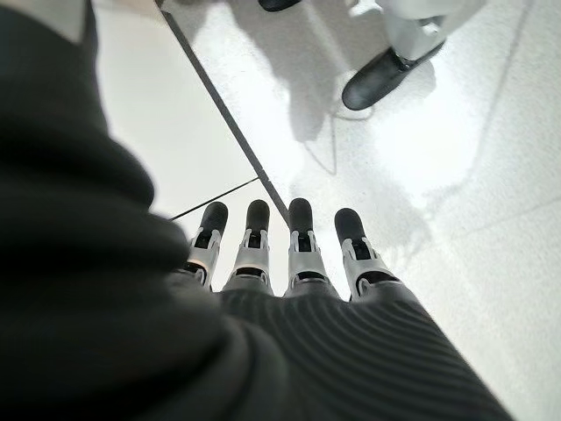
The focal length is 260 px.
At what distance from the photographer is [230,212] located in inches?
17.39

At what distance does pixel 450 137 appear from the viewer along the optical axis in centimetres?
46.2

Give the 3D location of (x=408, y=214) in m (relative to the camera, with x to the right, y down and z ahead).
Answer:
(0.300, 0.004, 0.524)

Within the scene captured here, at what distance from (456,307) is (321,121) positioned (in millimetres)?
473

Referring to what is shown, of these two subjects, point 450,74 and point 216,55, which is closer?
point 450,74

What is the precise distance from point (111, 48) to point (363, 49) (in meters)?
0.422

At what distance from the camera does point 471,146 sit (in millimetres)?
453

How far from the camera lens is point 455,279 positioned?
0.521 meters

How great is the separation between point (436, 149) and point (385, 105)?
12.3 centimetres

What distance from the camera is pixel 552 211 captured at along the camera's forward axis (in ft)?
1.412

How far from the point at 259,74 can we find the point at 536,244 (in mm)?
616

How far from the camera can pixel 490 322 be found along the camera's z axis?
1.689ft

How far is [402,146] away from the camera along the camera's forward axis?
49.5 centimetres

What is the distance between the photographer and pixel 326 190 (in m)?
0.577

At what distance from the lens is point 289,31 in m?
0.518

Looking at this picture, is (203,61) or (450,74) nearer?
(450,74)

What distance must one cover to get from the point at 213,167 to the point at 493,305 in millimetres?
601

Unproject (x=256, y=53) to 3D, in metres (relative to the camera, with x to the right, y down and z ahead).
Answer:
(-0.004, -0.340, 0.556)

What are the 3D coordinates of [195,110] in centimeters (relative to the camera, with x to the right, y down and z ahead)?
(-12.0, -19.8, 50.5)

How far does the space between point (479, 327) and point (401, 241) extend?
0.758 feet
